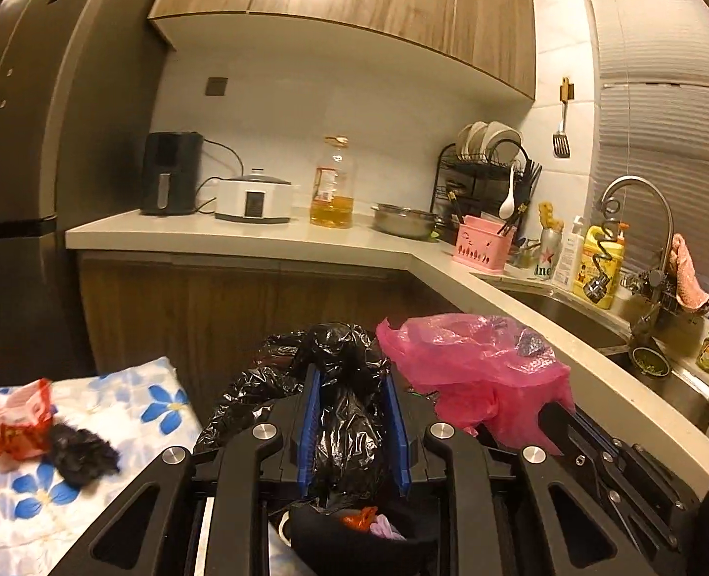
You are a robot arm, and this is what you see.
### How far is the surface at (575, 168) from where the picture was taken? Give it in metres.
roughly 0.809 metres

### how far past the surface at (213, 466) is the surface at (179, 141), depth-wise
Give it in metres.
roughly 0.778 metres

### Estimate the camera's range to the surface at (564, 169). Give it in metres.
roughly 0.859 metres

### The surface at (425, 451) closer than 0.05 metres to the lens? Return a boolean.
false

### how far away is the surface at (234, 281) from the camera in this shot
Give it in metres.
roughly 0.733 metres

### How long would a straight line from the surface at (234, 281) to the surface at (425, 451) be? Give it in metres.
roughly 0.739 metres

